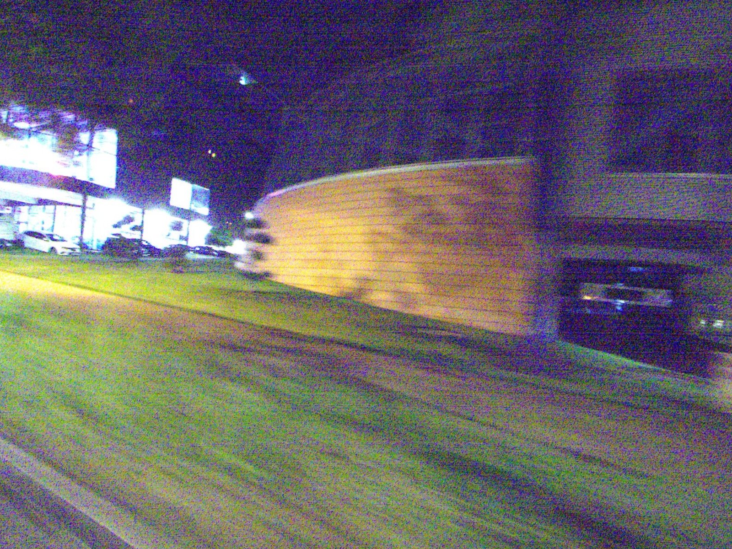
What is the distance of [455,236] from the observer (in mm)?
13560

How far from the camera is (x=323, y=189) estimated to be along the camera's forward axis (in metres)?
17.6

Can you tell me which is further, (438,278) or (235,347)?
(438,278)

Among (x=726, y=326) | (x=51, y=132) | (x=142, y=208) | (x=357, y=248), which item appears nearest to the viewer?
(x=51, y=132)

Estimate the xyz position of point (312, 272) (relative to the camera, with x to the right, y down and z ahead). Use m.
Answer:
(-1.93, -0.07, 16.29)

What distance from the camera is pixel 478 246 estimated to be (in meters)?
13.2

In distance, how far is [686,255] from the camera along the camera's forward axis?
86.6 feet

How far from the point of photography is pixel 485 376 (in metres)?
7.57

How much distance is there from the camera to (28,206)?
45024mm

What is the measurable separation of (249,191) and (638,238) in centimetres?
4436

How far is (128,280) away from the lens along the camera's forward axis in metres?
15.5

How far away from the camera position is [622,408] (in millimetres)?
6561

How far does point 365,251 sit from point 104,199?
32763 millimetres

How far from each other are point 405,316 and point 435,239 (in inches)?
104

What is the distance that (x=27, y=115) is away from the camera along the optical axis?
1016cm

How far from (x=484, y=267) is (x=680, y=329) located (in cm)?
2646

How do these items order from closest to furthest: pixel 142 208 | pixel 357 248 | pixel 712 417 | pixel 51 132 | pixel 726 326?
pixel 712 417, pixel 51 132, pixel 357 248, pixel 726 326, pixel 142 208

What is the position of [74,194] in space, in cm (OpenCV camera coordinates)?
(-2637, -696, 4000)

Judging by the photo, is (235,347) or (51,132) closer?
(235,347)

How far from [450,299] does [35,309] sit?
9769mm

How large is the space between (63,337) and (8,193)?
4750cm

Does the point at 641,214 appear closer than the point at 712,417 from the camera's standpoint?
No

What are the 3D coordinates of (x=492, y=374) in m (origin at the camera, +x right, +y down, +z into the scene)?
(2.15, 1.64, 7.77)
